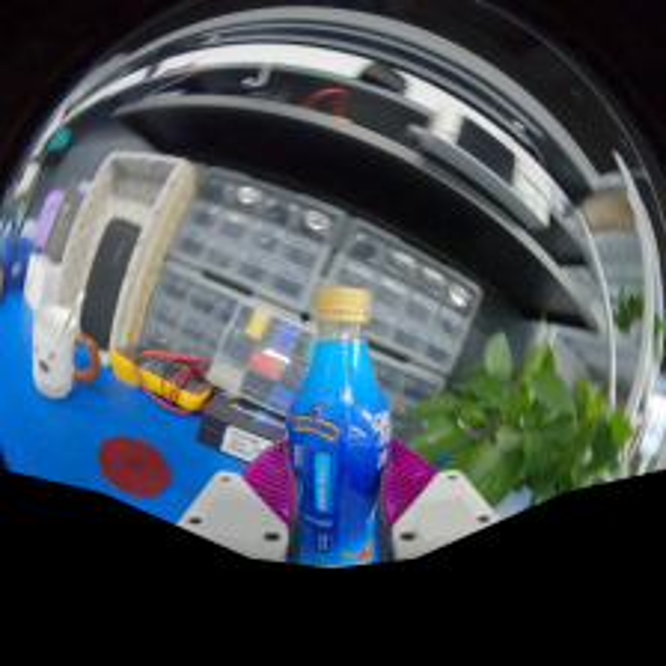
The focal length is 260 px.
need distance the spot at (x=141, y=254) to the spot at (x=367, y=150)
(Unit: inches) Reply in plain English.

Approximately 13.9 inches.

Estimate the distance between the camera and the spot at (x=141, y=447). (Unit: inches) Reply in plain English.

About 8.1 inches from the camera.

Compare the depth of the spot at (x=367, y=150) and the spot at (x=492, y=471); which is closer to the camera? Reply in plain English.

Going with the spot at (x=492, y=471).

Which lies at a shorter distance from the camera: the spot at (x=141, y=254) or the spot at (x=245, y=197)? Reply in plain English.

the spot at (x=141, y=254)

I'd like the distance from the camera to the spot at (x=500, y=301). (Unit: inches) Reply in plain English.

About 22.1 inches from the camera.

